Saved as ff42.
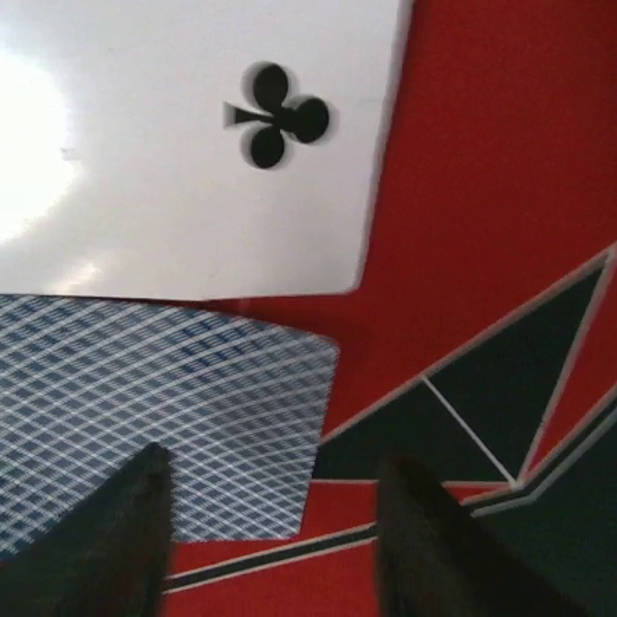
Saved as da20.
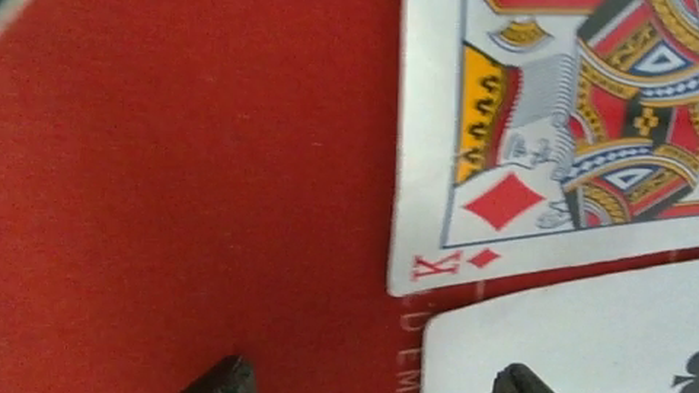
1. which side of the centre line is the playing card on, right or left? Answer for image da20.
right
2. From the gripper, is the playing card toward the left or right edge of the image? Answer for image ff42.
left
